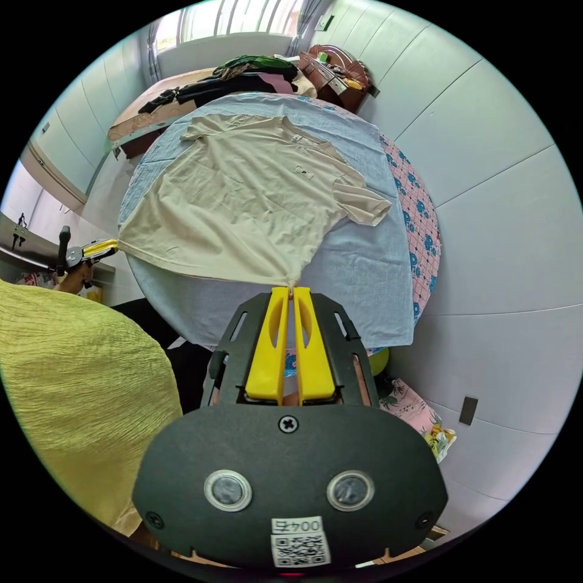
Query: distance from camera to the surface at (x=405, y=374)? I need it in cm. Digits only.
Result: 115.7
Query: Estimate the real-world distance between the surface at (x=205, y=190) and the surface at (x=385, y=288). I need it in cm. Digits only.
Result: 73.1
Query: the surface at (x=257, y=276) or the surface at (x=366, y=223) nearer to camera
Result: surface at (x=257, y=276)
